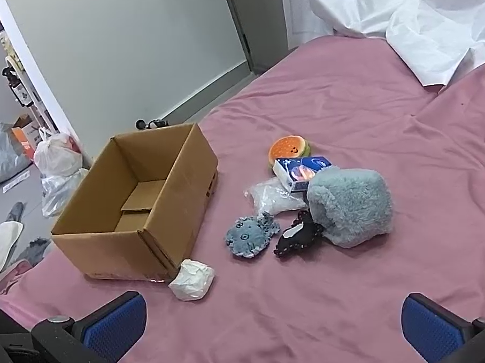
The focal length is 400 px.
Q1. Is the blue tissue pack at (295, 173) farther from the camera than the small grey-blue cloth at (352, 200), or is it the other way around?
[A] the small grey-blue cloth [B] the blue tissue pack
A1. [B] the blue tissue pack

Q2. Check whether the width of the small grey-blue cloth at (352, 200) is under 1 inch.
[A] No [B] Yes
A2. [A] No

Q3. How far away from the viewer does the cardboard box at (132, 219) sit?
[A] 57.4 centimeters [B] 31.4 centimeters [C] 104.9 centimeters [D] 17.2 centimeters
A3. [A] 57.4 centimeters

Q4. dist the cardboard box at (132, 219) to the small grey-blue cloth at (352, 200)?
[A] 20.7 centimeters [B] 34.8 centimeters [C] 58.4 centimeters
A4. [B] 34.8 centimeters

